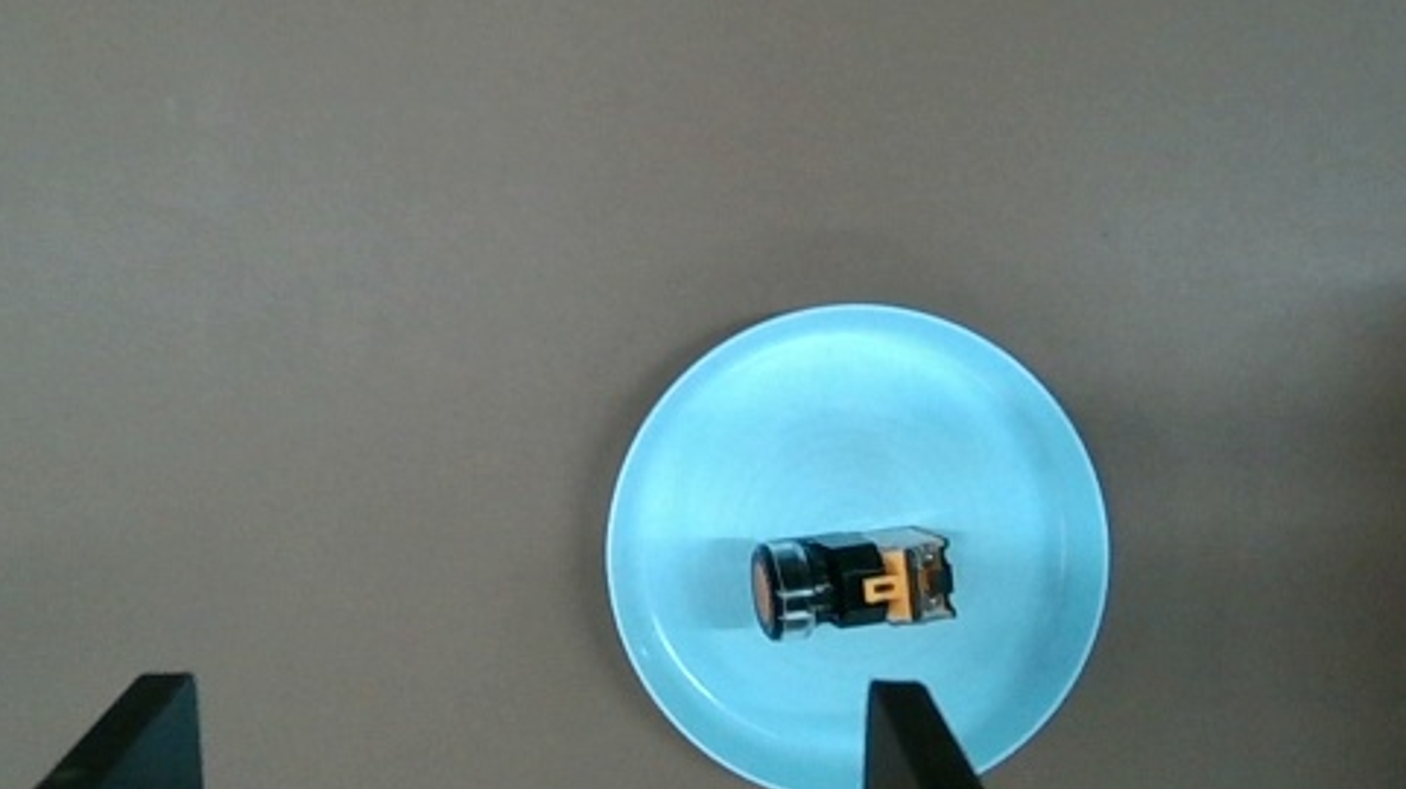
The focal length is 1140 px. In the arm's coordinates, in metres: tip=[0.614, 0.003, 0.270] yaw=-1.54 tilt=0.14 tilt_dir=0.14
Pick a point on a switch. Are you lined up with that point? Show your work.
Switch: at (852, 588)
Where the gripper would land: (590, 510)
Offset right in the image ≈ 0.092 m
Offset up in the image ≈ -0.024 m
Image right, in the arm's axes = (cos(yaw), sin(yaw)) = (cos(-1.54), sin(-1.54)) = (0.031, -1.000)
Image up, in the arm's axes = (-sin(yaw), cos(yaw)) = (1.000, 0.031)
Move = offset right * image right + offset up * image up = 0.092 * (0.031, -1.000) + (-0.024) * (1.000, 0.031) = (-0.021, -0.093) m
Target = tip + move = (0.614, 0.003) + (-0.021, -0.093) = (0.593, -0.090) m
Length of the move = sqrt((-0.021)^2 + (-0.093)^2) = 0.095 m
Lined up (within 0.02 m)? 0.095 >= 0.02, so no
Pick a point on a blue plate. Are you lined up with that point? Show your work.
Blue plate: at (857, 404)
Where the gripper would land: (590, 510)
Offset right in the image ≈ 0.102 m
Offset up in the image ≈ 0.039 m
Image right, in the arm's axes = (cos(yaw), sin(yaw)) = (cos(-1.54), sin(-1.54)) = (0.031, -1.000)
Image up, in the arm's axes = (-sin(yaw), cos(yaw)) = (1.000, 0.031)
Move = offset right * image right + offset up * image up = 0.102 * (0.031, -1.000) + 0.039 * (1.000, 0.031) = (0.042, -0.101) m
Target = tip + move = (0.614, 0.003) + (0.042, -0.101) = (0.656, -0.098) m
Length of the move = sqrt(0.042^2 + (-0.101)^2) = 0.109 m
Lined up (within 0.02 m)? 0.109 >= 0.02, so no
